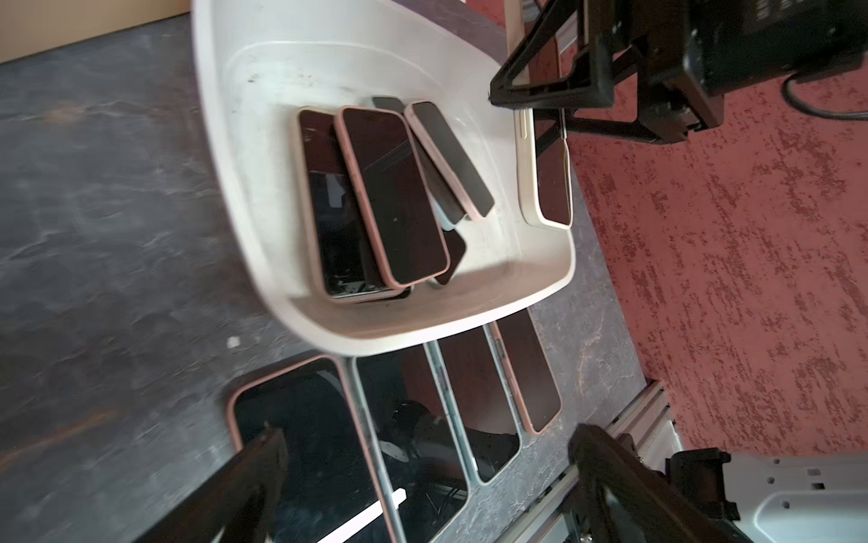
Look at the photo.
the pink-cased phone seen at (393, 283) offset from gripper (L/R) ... left 3 cm
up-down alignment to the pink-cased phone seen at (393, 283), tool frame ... down 3 cm
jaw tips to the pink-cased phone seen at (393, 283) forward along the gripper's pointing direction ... 15 cm
